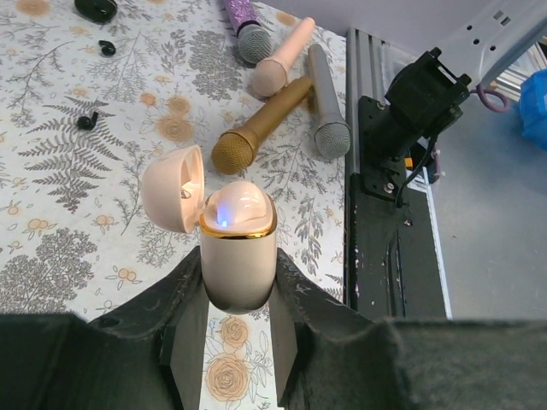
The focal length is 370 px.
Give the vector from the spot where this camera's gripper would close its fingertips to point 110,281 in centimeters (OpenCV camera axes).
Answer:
(-13.6, 5.0, 17.9)

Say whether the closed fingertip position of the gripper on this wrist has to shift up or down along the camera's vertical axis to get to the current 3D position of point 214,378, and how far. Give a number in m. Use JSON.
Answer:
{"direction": "down", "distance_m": 0.134}

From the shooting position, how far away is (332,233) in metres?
0.46

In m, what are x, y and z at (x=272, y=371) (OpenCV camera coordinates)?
(-0.002, 0.156, 0.341)

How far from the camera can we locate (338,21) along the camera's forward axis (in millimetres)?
740

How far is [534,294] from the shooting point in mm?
531

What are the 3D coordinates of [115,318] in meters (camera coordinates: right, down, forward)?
(-0.033, 0.024, 0.074)

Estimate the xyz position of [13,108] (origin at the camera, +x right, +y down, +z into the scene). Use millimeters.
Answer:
(-286, -107, 380)

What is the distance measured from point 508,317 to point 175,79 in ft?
1.76

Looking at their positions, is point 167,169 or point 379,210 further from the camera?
point 379,210

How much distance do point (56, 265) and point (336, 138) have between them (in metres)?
0.36

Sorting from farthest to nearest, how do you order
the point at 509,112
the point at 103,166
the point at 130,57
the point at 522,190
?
1. the point at 509,112
2. the point at 522,190
3. the point at 130,57
4. the point at 103,166

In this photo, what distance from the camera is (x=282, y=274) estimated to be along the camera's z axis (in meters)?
0.11

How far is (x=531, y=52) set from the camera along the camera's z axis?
1.03 m

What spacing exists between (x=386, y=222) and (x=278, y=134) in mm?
187

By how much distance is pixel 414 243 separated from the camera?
493 millimetres

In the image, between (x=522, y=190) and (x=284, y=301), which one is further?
(x=522, y=190)

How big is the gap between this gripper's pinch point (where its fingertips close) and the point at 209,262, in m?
0.05

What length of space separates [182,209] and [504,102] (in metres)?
0.89

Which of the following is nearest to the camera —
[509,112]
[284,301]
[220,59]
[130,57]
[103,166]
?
[284,301]

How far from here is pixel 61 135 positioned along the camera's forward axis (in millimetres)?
385

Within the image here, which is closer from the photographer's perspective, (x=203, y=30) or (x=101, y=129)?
(x=101, y=129)

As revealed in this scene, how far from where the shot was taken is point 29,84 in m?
0.40

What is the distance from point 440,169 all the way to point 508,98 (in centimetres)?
37.0

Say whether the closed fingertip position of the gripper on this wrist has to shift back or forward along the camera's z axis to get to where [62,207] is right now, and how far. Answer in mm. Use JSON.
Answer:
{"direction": "forward", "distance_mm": 197}

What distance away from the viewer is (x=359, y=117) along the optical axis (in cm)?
59.0

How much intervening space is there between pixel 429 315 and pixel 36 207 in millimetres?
442
